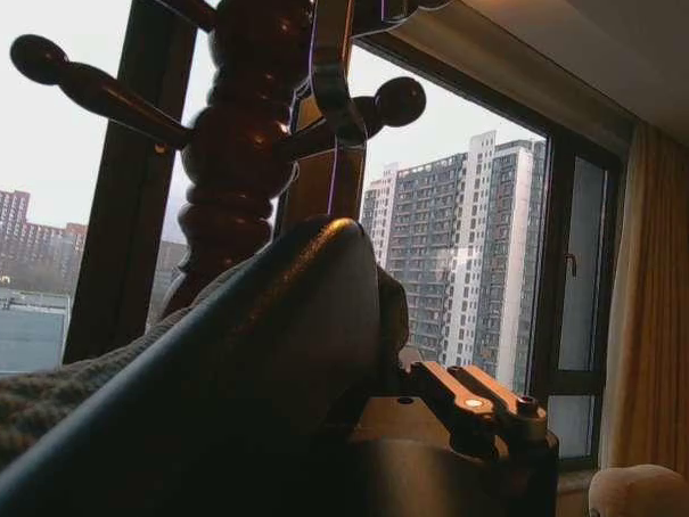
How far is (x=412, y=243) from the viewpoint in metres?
1.861

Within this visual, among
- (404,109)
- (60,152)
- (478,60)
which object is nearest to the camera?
(404,109)

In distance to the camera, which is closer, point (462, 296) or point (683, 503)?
point (683, 503)

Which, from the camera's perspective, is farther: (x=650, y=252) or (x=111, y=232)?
(x=650, y=252)

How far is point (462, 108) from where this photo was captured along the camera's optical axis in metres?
1.951

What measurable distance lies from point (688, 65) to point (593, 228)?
2.945ft

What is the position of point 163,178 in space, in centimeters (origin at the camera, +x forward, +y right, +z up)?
(131.2, -53.9, 23.8)

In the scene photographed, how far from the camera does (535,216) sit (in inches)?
83.47

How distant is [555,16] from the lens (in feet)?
4.822

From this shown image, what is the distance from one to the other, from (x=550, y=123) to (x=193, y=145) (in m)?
2.189

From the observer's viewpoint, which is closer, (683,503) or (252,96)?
(252,96)

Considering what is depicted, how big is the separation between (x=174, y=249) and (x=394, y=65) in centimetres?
110.6

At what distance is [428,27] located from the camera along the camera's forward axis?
5.520 ft

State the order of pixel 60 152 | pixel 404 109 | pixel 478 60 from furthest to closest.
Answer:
pixel 478 60, pixel 60 152, pixel 404 109

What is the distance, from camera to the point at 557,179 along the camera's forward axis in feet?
7.049

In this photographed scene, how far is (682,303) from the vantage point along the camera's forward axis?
2066 mm

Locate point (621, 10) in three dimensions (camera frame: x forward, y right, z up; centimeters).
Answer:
(136.1, 84.6, 75.9)

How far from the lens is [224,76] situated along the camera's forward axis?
1.048ft

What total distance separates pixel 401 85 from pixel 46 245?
1.254 metres

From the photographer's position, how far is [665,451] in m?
1.959

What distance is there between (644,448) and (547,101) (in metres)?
1.588

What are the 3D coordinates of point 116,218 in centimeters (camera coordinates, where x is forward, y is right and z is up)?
(126.5, -65.4, 11.5)

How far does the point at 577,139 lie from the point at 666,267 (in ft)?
2.391
